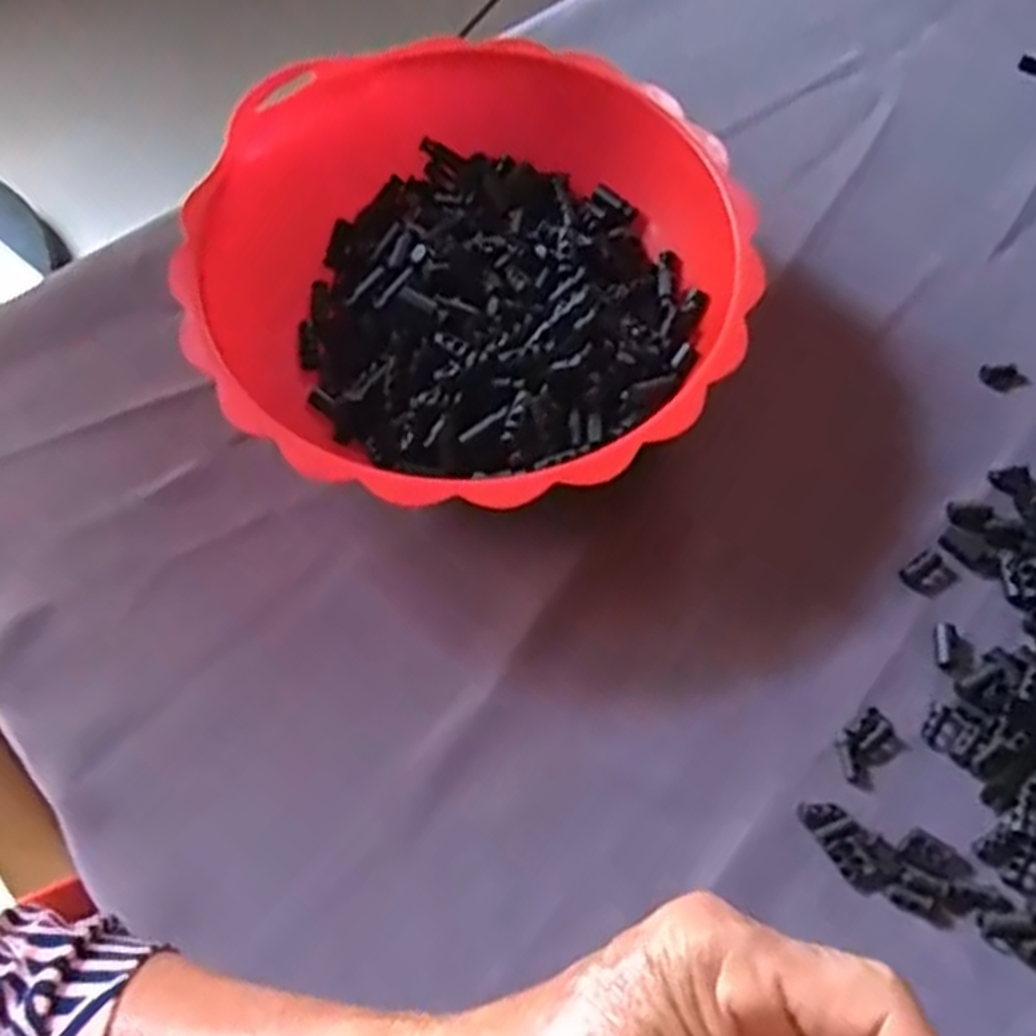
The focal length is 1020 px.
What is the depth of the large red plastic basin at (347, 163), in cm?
45.8
